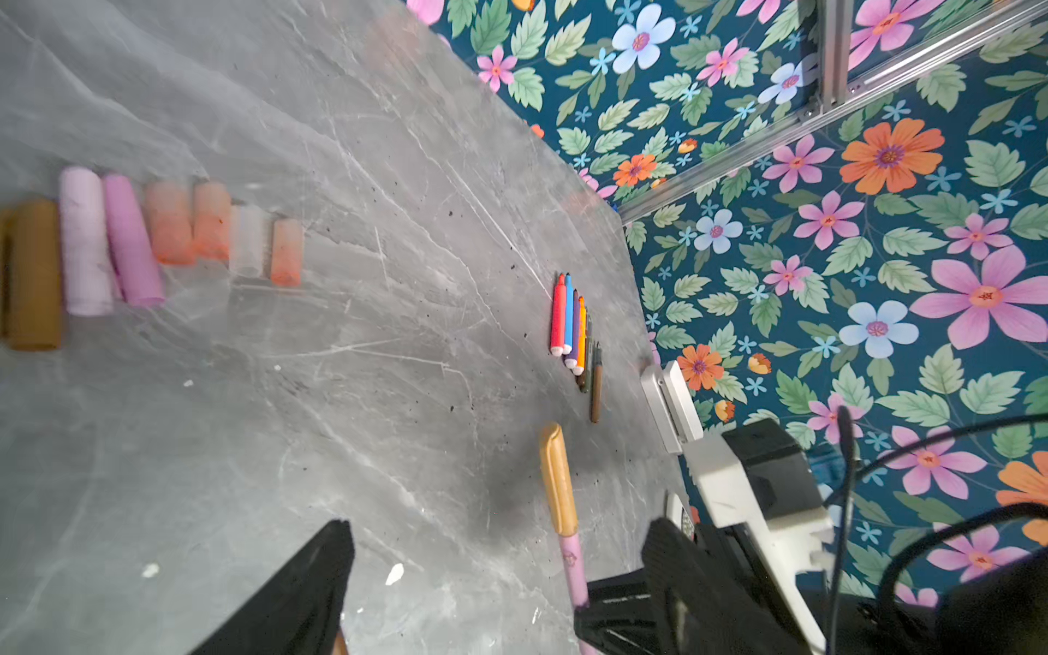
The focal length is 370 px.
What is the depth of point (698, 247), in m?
0.79
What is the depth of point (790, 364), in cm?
66.1
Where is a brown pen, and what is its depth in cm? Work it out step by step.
Pixel: (598, 367)
Edge pixels: (595, 423), (597, 342)
Span in pixels = √((597 − 595)² + (423 − 342)²) = 81 px
Actual span ≈ 11.9 cm
Depth = focal length × actual span / span in pixels = 370 × 11.9 / 81 = 54.4 cm
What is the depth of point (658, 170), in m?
0.78
